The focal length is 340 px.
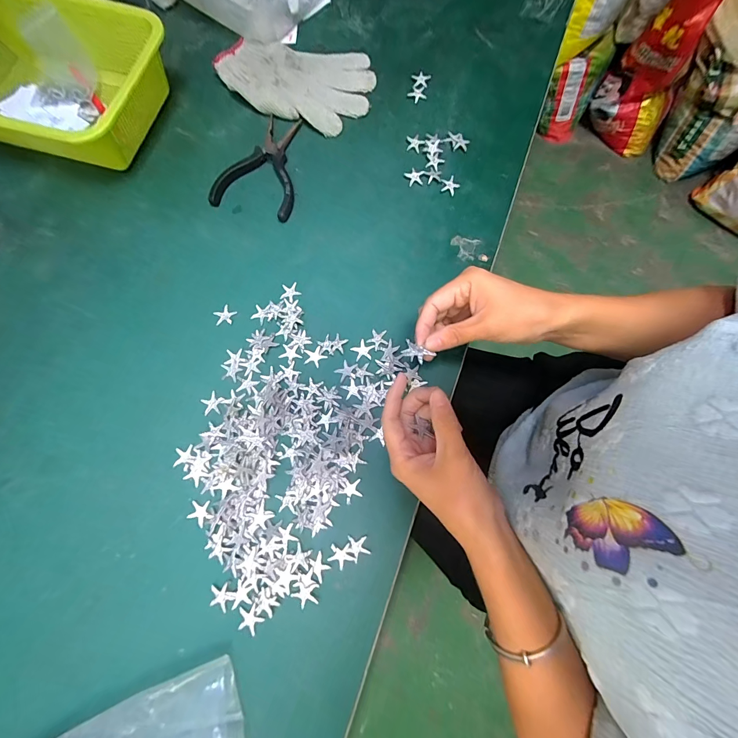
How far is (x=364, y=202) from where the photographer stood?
42.0 cm

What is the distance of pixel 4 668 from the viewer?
0.293 m

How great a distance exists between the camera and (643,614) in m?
0.159

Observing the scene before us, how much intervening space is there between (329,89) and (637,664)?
61.6 cm

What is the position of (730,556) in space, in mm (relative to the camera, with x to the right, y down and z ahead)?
(155, 81, 148)

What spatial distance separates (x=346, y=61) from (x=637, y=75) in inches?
53.68

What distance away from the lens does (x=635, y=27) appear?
1.192 m

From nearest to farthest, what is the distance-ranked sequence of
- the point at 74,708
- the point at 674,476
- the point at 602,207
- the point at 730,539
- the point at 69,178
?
1. the point at 730,539
2. the point at 674,476
3. the point at 74,708
4. the point at 69,178
5. the point at 602,207

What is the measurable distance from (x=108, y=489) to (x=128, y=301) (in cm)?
20.0

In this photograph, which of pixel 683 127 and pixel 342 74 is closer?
pixel 342 74

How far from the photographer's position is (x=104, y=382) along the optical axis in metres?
0.364

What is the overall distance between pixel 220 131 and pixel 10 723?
631 millimetres

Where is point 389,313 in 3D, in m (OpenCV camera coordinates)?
(0.023, -0.061, 0.377)

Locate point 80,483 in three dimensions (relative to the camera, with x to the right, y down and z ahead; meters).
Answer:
(-0.282, 0.112, 0.336)

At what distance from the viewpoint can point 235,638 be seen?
0.298 m

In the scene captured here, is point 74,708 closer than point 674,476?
No

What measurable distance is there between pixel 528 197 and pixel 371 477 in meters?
1.353

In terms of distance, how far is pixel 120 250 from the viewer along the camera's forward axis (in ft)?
1.327

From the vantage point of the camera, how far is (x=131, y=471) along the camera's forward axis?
1.109 ft

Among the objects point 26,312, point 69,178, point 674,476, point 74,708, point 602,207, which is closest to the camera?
point 674,476

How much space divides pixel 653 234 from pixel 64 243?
5.603ft

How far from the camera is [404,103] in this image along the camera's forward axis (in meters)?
0.454

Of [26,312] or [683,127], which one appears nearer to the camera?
[26,312]
